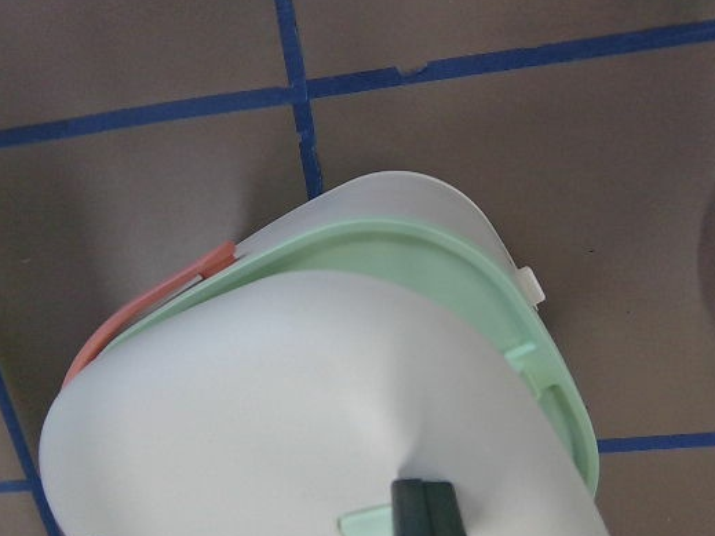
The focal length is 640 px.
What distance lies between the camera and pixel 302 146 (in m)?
0.36

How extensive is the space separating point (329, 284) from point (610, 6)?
0.761ft

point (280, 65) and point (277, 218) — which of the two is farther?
point (277, 218)

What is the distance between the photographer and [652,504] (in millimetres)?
399

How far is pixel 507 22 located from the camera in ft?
1.06

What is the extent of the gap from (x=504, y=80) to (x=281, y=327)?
21.8 cm

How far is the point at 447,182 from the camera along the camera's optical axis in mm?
351

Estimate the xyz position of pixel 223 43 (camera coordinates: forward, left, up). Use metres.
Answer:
(0.345, 0.071, 0.119)

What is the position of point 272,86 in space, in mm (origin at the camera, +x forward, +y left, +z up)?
(349, 46, 98)

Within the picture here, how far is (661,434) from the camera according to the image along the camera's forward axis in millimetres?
383

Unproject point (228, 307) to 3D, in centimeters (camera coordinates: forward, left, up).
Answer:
(18.3, 3.7, -1.1)

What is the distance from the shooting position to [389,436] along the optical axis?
163 millimetres

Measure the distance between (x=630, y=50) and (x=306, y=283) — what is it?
23.5cm

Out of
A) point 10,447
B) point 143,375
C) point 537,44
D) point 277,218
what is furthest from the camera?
point 10,447

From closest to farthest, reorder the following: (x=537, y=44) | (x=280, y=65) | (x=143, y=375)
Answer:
(x=143, y=375) → (x=537, y=44) → (x=280, y=65)

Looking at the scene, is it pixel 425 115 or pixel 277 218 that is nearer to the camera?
pixel 425 115

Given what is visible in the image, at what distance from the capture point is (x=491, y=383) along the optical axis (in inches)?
6.89

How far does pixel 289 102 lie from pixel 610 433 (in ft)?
0.90

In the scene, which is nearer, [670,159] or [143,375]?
[143,375]

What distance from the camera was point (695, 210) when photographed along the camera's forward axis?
33.8 centimetres

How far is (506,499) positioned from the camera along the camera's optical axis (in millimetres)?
166

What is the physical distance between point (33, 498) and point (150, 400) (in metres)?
0.36

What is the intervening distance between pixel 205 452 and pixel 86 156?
25.3cm
